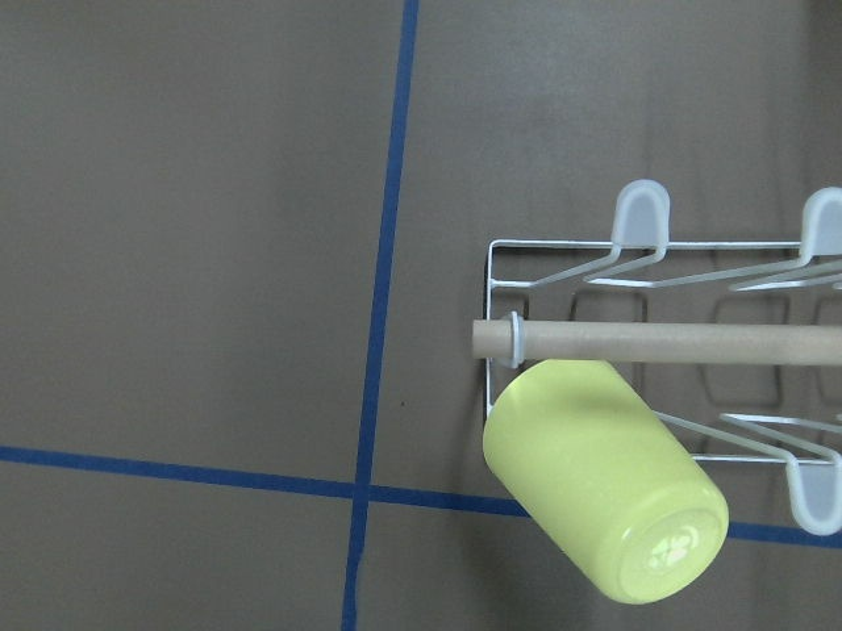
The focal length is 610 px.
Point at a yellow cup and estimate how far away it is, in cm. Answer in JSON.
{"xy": [574, 443], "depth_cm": 23.4}
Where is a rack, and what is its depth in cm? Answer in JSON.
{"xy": [509, 341], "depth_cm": 20.8}
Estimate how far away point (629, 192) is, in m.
0.228
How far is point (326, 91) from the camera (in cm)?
40.4
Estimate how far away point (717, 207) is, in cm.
37.9
